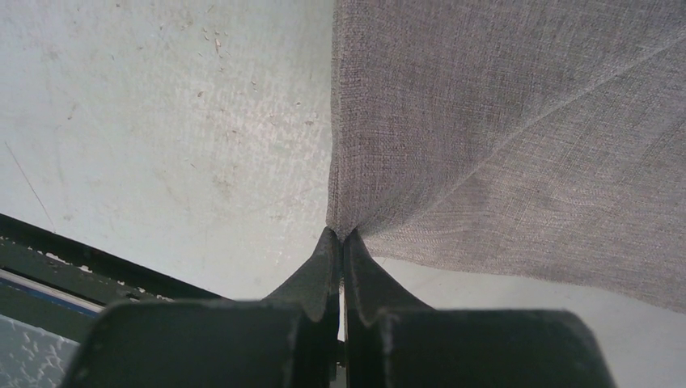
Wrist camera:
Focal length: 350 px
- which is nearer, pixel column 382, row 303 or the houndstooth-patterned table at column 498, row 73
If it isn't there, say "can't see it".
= can't see it
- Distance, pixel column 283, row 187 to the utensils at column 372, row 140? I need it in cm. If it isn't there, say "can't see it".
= can't see it
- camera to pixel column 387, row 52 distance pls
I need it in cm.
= 15.0
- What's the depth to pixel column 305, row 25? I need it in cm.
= 15.7
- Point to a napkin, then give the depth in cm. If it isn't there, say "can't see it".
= column 501, row 121, 16.4cm
